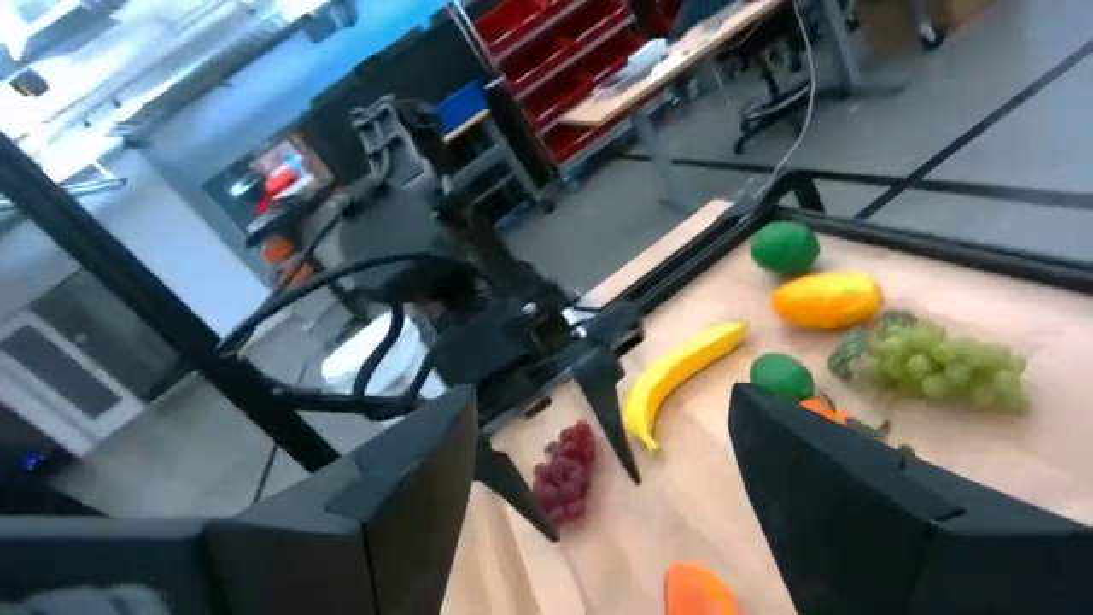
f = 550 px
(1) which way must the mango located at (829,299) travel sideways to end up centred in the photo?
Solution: Left
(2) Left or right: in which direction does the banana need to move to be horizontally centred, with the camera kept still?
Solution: Left
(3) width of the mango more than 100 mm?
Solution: No
